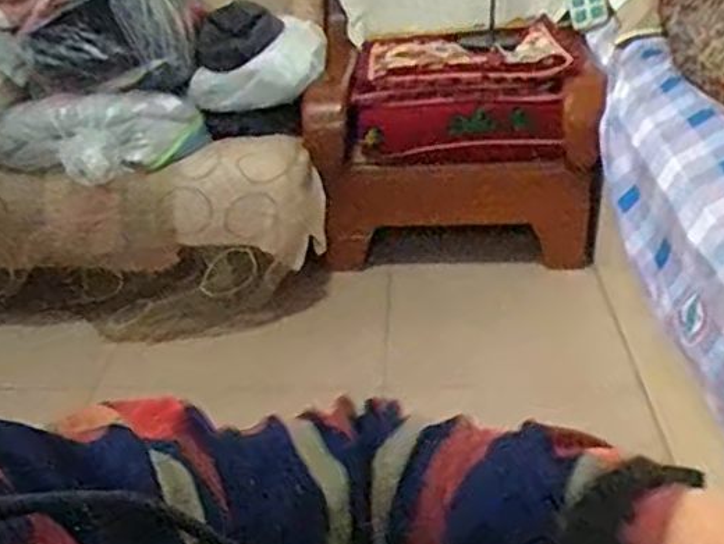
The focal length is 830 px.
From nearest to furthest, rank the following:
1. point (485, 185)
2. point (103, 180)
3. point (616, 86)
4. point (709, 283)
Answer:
point (709, 283) < point (103, 180) < point (616, 86) < point (485, 185)

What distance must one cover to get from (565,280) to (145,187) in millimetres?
1005

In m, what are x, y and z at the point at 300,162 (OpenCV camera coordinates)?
(-0.133, -0.236, 1.773)

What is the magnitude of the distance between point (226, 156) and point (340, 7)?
0.710 m

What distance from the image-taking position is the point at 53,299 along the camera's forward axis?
1783 mm

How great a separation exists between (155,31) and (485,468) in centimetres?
156.0

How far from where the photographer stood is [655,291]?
1405 mm

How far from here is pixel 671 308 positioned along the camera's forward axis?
1313 millimetres

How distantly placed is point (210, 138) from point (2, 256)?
511mm

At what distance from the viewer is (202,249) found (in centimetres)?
173.6

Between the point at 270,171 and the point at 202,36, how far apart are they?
353mm

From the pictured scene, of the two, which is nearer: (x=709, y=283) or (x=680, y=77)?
(x=709, y=283)

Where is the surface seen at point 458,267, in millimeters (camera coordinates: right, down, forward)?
(238, -10, 2042)

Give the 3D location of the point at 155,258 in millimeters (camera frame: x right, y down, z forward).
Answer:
(-438, -30, 1739)

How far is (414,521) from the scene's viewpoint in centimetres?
31.2

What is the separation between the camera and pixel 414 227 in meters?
2.035

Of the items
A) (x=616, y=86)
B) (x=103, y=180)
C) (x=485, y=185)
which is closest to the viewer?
(x=103, y=180)

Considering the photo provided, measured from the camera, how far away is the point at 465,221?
2024 mm

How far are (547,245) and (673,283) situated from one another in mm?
662

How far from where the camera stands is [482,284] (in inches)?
80.01

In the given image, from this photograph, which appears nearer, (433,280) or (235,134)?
(235,134)

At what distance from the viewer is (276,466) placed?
0.312m

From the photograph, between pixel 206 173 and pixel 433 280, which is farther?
pixel 433 280
